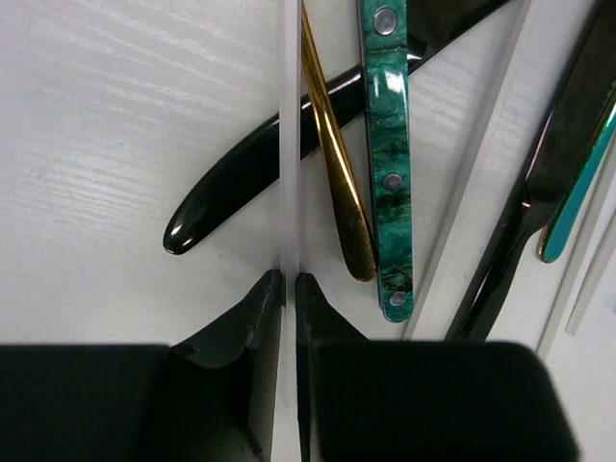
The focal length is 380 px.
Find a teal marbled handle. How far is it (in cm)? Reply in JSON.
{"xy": [381, 16], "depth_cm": 9.8}
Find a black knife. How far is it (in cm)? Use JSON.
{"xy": [574, 120], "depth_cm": 12.6}
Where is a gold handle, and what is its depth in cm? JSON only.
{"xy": [351, 221], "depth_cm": 12.8}
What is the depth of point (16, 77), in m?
0.108
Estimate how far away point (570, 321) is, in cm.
17.1
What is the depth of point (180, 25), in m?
0.106
